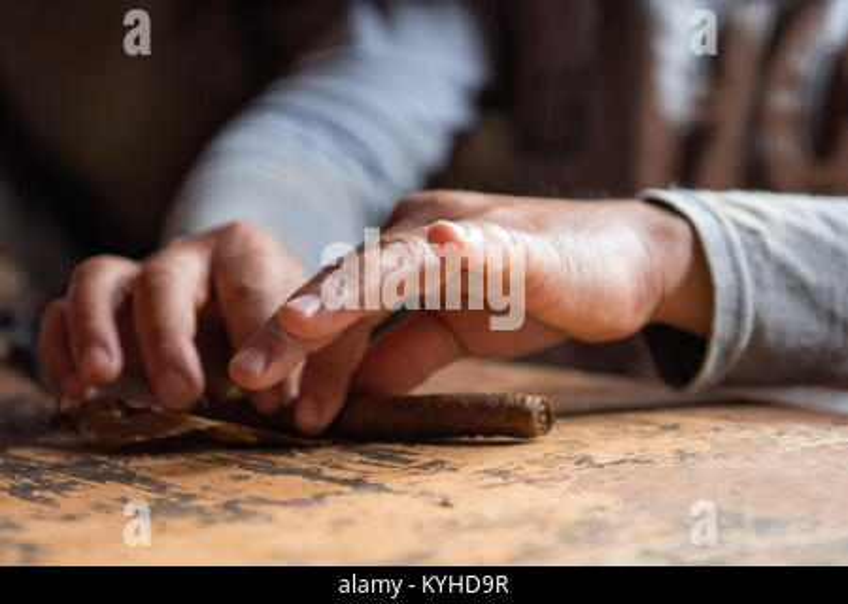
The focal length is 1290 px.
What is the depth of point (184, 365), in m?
0.490
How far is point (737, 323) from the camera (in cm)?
53.2
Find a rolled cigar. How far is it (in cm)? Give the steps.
Pixel: (284, 429)
Edge pixels: (57, 421), (552, 414)
Apparent span = √((552 − 57)² + (421 − 414)²) = 495 px
Actual span ≈ 18.0 cm
Distance from the camera = focal length × actual span ÷ apparent span = 1290 × 18.0 ÷ 495 = 46.9 cm
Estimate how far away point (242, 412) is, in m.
0.499
